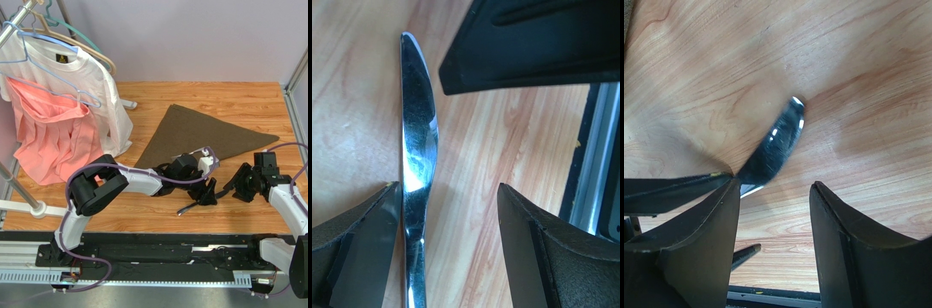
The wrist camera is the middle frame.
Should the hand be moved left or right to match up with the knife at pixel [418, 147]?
Easy: left.
